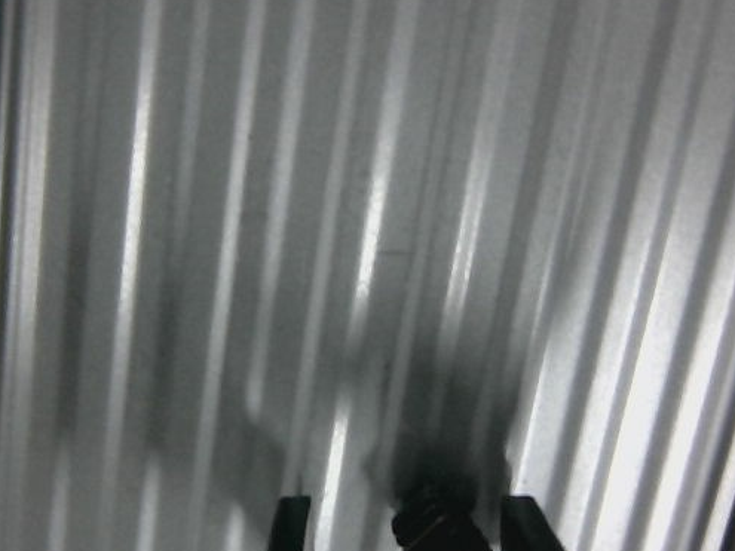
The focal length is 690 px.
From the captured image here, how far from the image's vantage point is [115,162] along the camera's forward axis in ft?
0.469

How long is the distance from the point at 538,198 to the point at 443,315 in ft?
0.105

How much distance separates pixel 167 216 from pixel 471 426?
8.1 centimetres

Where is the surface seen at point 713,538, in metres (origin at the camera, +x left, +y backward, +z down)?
(-0.081, -0.162, 0.062)

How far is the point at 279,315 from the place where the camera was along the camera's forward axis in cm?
15.0

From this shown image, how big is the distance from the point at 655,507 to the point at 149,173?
136 millimetres

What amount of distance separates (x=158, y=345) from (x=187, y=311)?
0.034ft

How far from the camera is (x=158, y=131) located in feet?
0.466

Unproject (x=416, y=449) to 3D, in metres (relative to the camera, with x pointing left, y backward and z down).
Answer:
(-0.011, -0.156, 0.039)

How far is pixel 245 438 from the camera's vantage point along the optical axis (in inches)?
6.08

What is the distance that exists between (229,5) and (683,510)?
0.150 metres

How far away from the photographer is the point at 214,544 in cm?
15.9

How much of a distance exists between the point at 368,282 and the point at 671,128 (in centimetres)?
7.0

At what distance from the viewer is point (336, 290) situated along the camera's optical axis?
149mm

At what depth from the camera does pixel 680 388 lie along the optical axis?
0.155 meters

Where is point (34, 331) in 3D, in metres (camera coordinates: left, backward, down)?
(0.073, -0.149, 0.012)

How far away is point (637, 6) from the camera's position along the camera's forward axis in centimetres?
14.0

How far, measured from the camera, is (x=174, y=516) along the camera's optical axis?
158mm
